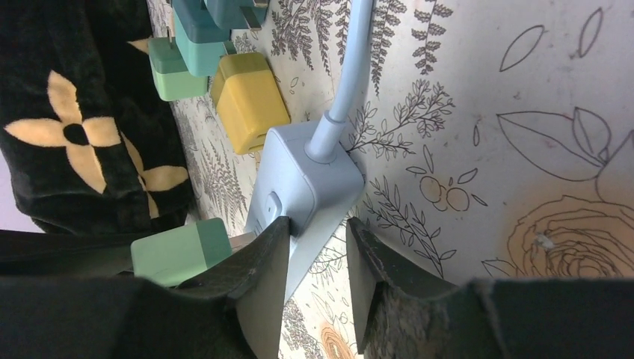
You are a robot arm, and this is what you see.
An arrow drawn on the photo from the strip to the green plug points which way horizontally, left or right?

left

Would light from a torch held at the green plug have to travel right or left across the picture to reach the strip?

right

